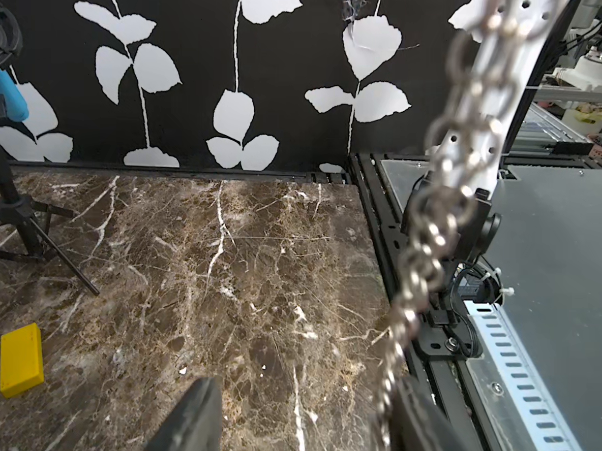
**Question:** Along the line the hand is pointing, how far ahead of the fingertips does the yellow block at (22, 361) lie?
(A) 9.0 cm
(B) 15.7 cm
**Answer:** B

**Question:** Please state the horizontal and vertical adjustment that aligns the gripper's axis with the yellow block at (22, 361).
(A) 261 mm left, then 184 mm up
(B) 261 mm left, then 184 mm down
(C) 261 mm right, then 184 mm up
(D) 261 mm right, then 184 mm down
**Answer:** B

